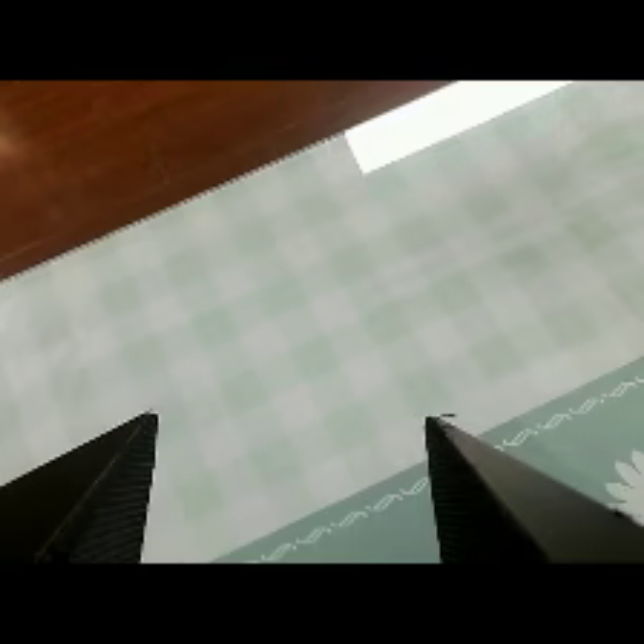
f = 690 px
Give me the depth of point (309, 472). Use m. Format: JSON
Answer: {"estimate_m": 0.63}
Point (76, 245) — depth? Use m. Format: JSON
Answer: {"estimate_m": 0.76}
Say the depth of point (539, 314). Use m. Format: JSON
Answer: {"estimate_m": 0.67}
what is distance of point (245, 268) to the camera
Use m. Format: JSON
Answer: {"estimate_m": 0.72}
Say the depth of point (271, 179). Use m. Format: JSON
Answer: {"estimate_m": 0.76}
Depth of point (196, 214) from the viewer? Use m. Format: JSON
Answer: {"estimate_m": 0.75}
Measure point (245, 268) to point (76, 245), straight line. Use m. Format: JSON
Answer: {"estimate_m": 0.20}
